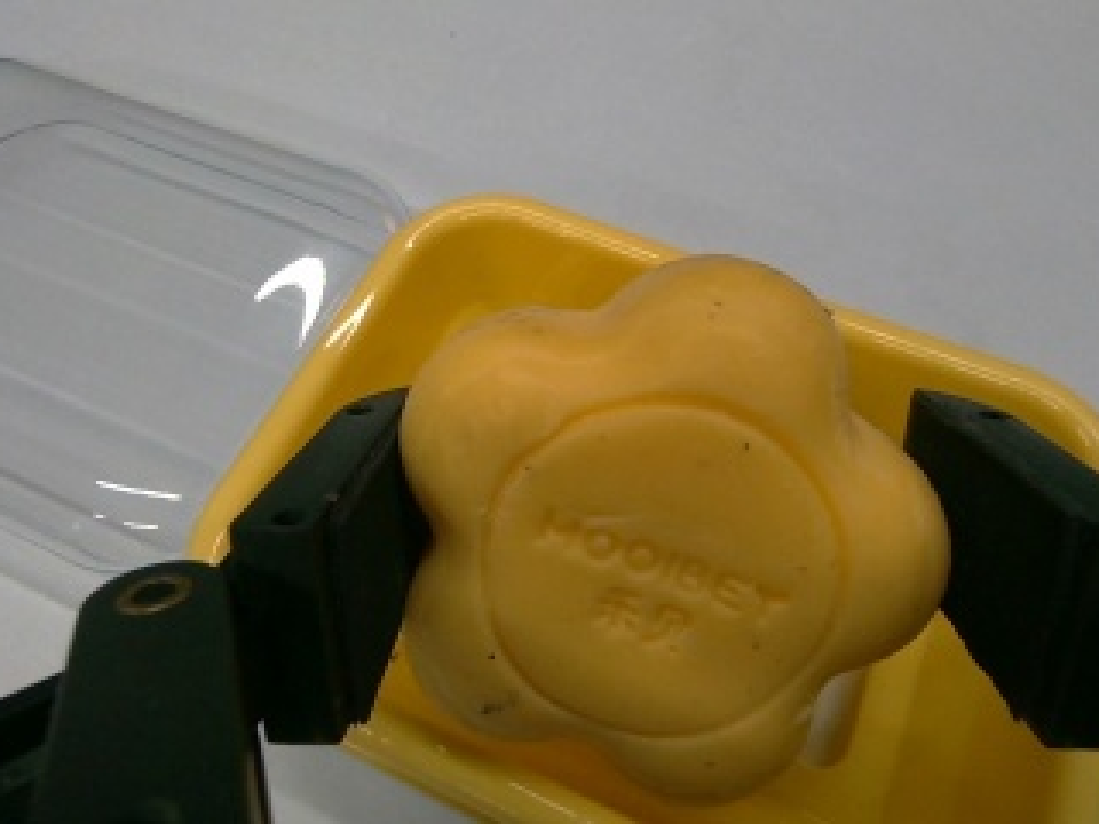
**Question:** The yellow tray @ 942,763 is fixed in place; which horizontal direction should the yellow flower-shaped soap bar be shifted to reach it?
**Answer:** right

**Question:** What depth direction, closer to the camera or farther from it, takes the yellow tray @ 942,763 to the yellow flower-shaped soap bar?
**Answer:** closer

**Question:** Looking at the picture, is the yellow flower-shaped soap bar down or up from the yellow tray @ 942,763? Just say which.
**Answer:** up

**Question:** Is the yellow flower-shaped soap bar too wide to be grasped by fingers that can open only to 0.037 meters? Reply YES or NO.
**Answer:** YES

